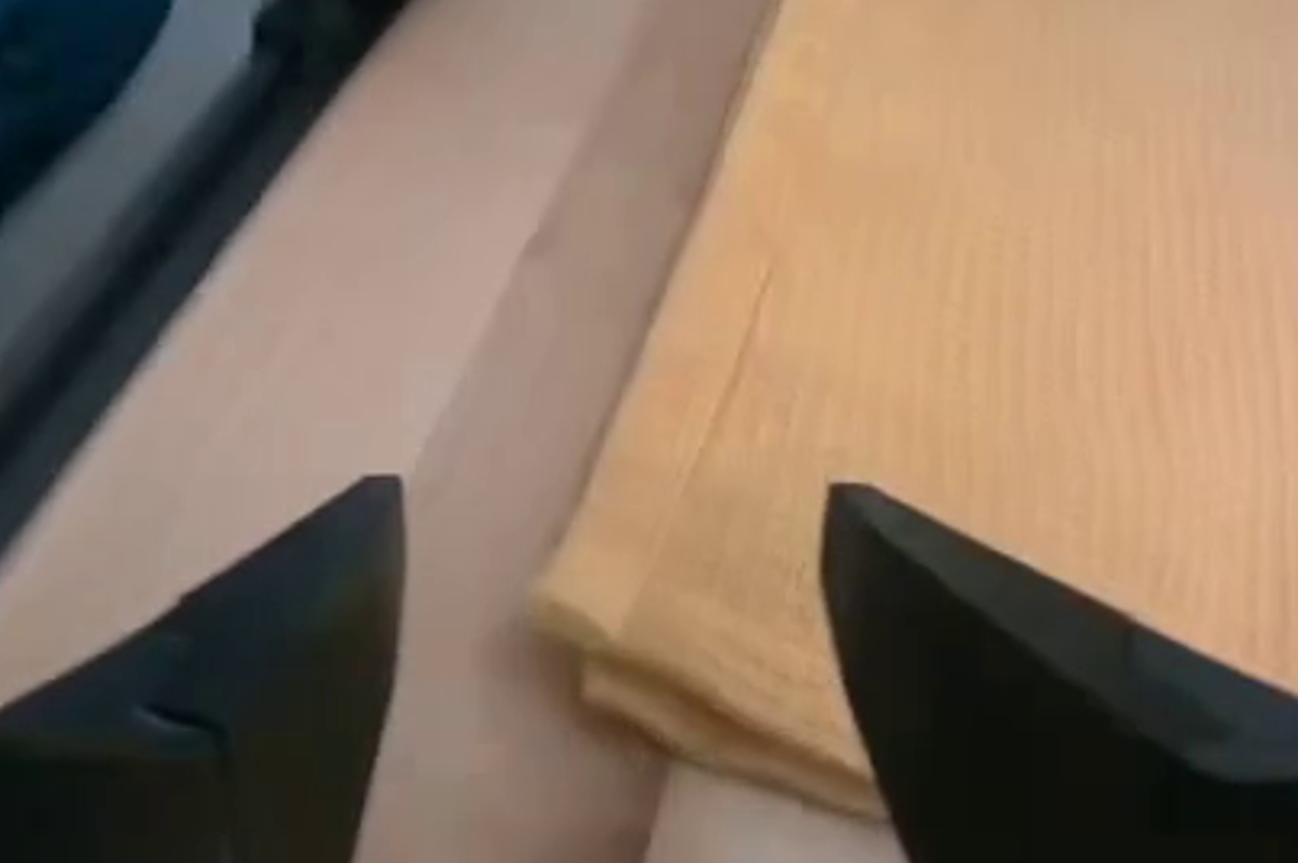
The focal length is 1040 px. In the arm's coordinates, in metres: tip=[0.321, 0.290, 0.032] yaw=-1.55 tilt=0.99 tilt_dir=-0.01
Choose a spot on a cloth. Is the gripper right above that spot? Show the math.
Cloth: at (1109, 288)
Spot straight below the gripper: (587, 636)
Gap right in the image ≈ 0.096 m
Gap up in the image ≈ 0.067 m
Image right, in the arm's axes = (cos(yaw), sin(yaw)) = (cos(-1.55), sin(-1.55)) = (0.021, -1.000)
Image up, in the arm's axes = (-sin(yaw), cos(yaw)) = (1.000, 0.021)
Move = gap right × image right + gap up × image up = 0.096 × (0.021, -1.000) + 0.067 × (1.000, 0.021) = (0.069, -0.095) m
Target = tip + move = (0.321, 0.290) + (0.069, -0.095) = (0.390, 0.195) m
Length of the move = √(0.069² + (-0.095)²) = 0.117 m
Lined up (within 0.02 m)? 0.117 ≥ 0.02, so no
